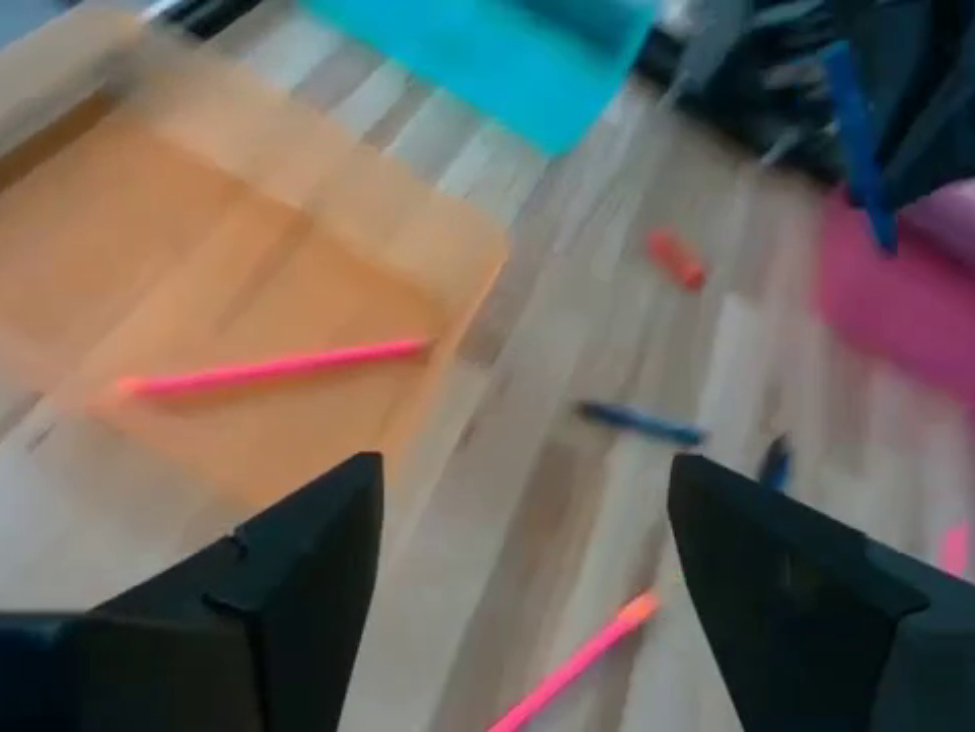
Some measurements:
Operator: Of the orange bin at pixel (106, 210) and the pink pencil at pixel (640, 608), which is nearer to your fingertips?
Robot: The pink pencil — that one's closer.
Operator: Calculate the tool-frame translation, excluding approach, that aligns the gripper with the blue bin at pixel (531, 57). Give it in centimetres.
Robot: To line the gripper up with the blue bin at pixel (531, 57) in its own frame, it should move 2.5cm to the right and 10.7cm up.
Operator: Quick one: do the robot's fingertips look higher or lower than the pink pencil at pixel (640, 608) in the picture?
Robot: The robot's fingertips are higher in the picture.
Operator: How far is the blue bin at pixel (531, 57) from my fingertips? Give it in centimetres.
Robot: Close to 43.4cm.
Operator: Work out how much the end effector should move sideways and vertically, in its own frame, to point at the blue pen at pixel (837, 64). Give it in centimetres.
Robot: The gripper should go 10.1cm to the right and 7.6cm up.
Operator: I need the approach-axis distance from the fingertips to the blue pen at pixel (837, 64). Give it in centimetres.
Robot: Still 12.8cm.
